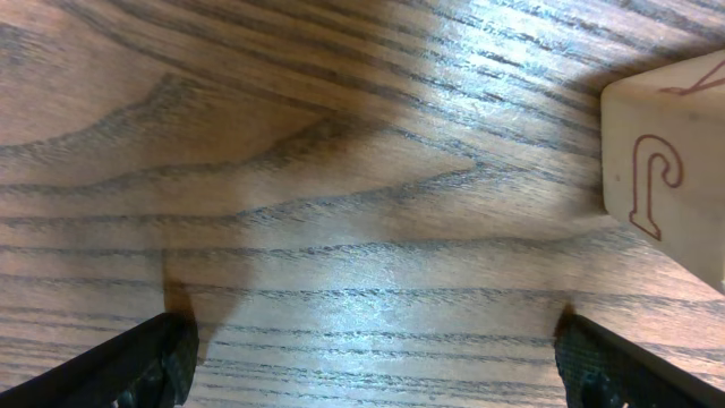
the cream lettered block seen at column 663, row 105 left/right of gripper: right
